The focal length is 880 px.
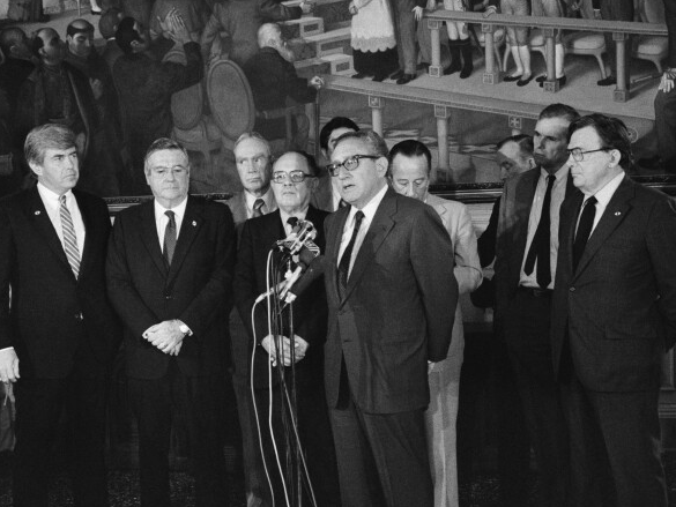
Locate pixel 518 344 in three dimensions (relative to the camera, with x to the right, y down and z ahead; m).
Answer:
(0.75, 0.38, 3.65)

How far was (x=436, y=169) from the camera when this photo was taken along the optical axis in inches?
209

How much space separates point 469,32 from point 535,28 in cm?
38

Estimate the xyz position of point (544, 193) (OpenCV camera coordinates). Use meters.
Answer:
(0.86, -0.25, 3.67)

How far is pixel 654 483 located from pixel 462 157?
269 cm

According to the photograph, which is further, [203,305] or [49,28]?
[49,28]

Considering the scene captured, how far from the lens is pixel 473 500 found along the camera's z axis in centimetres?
438

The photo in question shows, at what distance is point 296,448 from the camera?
8.89 feet

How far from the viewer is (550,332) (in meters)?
3.39

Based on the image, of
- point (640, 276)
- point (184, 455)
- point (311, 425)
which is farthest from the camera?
point (184, 455)

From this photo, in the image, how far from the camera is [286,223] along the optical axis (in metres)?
3.53

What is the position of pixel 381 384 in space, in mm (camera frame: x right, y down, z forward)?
(148, 440, 2971)

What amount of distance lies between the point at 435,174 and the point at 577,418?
2334 mm

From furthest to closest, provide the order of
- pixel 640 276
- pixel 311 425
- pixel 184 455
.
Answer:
pixel 184 455, pixel 311 425, pixel 640 276

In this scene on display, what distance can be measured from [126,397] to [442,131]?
249 cm

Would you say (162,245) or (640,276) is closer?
(640,276)

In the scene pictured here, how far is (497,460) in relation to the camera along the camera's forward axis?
458cm

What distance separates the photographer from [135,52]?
5.67m

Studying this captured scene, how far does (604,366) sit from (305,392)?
1.19 metres

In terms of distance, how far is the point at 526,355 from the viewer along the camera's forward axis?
3.62 meters

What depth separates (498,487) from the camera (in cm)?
453

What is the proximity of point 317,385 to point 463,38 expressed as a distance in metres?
2.65

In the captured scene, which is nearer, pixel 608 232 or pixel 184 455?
pixel 608 232
